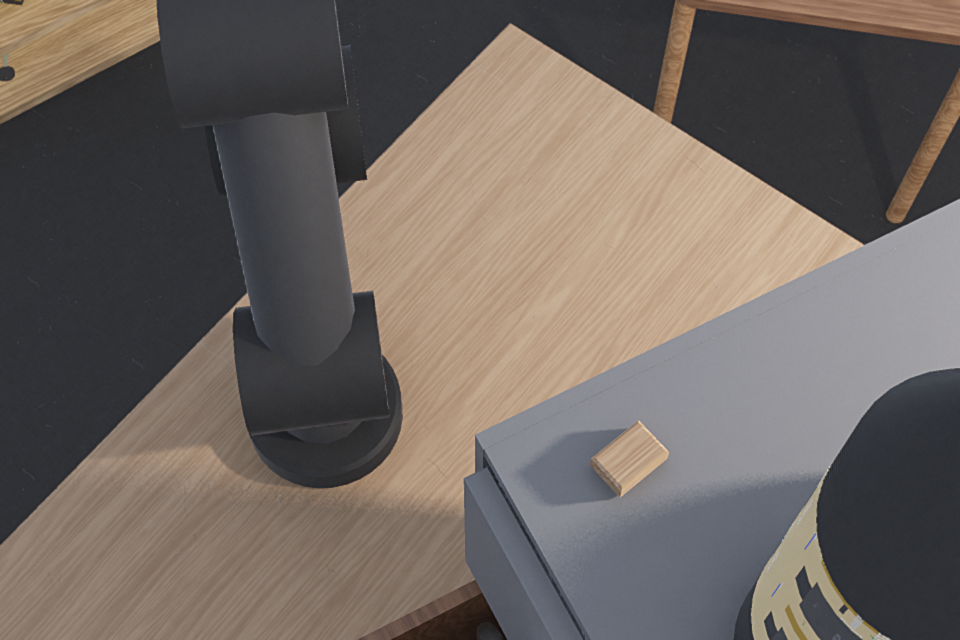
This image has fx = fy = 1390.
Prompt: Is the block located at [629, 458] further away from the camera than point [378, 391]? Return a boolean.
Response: false

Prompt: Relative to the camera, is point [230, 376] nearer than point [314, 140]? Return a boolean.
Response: false

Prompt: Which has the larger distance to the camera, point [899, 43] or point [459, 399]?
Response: point [899, 43]

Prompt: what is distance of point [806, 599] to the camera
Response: around 44.1 cm

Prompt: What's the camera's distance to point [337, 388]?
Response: around 104.3 cm

